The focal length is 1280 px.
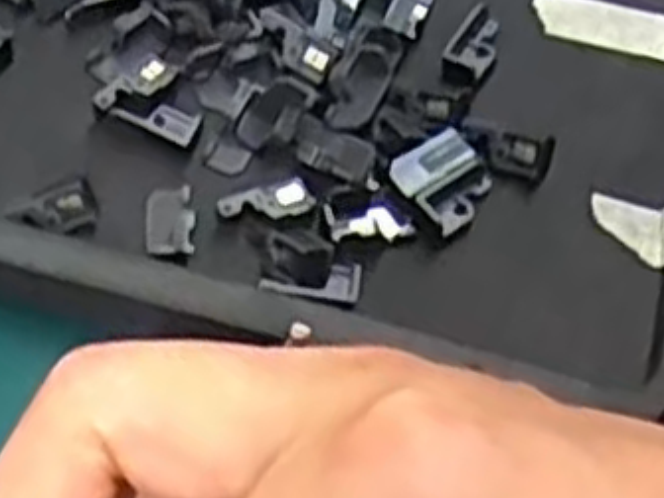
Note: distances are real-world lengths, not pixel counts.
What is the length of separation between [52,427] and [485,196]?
6.19 inches

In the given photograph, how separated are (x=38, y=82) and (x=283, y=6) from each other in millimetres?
65

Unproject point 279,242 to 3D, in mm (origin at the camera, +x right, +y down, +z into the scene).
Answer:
(-12, -2, 289)

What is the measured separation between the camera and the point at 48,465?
17.4cm

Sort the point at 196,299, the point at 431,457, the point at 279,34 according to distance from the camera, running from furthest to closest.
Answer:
the point at 279,34 → the point at 196,299 → the point at 431,457

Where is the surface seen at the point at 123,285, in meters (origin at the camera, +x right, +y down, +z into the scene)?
(-0.046, 0.008, 0.278)

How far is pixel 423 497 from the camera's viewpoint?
158 millimetres

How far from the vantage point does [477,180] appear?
0.308 meters

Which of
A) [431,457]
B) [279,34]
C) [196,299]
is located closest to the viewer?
[431,457]

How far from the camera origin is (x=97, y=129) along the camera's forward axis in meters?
0.305

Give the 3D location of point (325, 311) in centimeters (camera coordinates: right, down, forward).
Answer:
(-0.2, 1.3, 27.9)

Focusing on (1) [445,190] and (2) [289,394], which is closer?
(2) [289,394]

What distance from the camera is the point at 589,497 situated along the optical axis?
16.5 centimetres

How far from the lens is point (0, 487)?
17.6 centimetres

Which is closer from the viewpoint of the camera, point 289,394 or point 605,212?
point 289,394

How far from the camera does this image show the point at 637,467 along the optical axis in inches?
6.94

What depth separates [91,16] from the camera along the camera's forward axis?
0.318 metres

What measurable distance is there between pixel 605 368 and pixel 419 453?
13.5 cm

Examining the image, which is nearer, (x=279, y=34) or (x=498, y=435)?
(x=498, y=435)

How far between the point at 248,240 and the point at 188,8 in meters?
0.063

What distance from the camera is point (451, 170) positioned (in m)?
0.302

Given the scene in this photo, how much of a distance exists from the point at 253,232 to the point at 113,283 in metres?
0.036

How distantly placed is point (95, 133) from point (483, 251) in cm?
9.6
